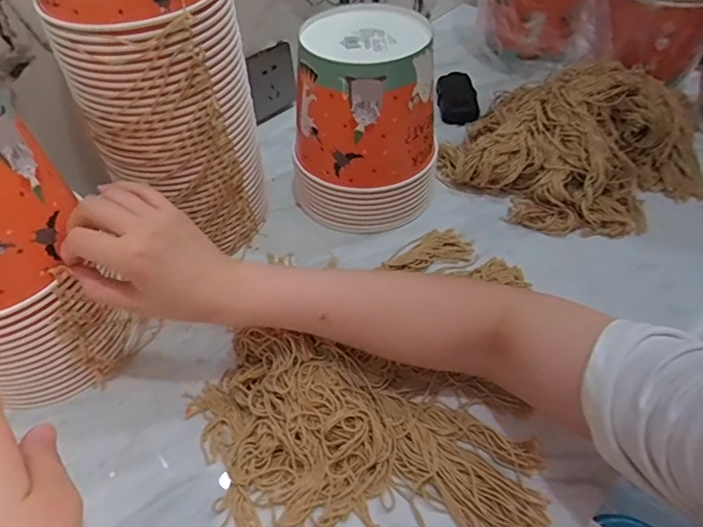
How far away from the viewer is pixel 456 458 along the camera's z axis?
1.415 ft

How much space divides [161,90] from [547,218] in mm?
421

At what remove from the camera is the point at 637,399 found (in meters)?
0.318

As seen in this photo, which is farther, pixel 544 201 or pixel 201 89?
pixel 544 201

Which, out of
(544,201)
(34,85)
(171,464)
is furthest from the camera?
(544,201)

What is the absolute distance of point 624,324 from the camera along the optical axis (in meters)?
0.366

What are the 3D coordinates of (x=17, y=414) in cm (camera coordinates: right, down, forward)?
(-30.0, 13.6, 46.5)

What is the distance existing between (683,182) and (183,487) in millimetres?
622

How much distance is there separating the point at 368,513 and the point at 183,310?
0.209 metres

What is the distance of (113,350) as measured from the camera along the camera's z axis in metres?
0.481

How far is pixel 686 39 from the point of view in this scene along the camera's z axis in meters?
0.741

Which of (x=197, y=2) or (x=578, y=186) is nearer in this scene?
(x=197, y=2)

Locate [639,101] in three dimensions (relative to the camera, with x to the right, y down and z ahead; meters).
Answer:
(0.328, -0.186, 0.635)

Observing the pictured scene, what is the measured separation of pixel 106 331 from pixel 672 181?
63.2cm

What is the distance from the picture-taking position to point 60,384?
1.516ft

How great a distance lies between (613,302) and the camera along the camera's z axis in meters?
0.563

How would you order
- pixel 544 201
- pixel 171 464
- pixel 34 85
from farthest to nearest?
pixel 544 201
pixel 34 85
pixel 171 464

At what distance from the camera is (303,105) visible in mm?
547

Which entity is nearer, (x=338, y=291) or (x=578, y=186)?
(x=338, y=291)

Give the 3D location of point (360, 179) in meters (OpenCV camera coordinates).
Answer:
(0.009, -0.089, 0.566)

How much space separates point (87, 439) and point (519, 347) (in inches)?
14.36

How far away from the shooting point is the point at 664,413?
30.5 cm

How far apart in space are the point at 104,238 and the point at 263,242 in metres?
0.247
